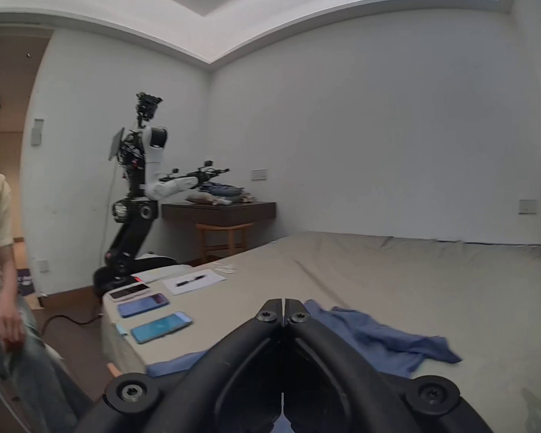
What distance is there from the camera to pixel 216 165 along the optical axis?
2.336 m

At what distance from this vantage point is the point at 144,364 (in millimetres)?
350

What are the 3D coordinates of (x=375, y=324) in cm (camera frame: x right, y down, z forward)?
(24.6, 26.2, 44.5)

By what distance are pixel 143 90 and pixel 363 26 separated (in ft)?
6.931

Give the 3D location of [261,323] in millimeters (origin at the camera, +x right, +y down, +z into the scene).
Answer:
(-4, 46, 87)

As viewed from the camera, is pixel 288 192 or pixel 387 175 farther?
pixel 288 192

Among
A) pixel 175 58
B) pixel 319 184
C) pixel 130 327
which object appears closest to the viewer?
pixel 130 327

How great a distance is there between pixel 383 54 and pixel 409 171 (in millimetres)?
941

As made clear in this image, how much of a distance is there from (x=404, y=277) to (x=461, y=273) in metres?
0.271

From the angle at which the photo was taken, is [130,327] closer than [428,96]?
Yes

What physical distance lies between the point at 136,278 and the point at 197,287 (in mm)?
607

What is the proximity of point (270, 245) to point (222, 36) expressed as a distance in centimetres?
240.6

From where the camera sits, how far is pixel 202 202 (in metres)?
1.738

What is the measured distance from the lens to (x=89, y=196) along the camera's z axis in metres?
1.463

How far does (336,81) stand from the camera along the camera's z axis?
57.97 inches

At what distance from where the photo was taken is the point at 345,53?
138.7cm

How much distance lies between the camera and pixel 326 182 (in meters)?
1.635

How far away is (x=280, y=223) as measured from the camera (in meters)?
1.928

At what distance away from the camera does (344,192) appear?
1563 millimetres

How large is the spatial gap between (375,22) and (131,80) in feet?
7.454

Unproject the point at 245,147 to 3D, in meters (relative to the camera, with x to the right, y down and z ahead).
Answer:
(-0.247, -0.671, 2.066)

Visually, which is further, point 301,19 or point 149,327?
point 301,19

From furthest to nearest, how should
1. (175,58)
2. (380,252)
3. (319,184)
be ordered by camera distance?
(175,58), (319,184), (380,252)
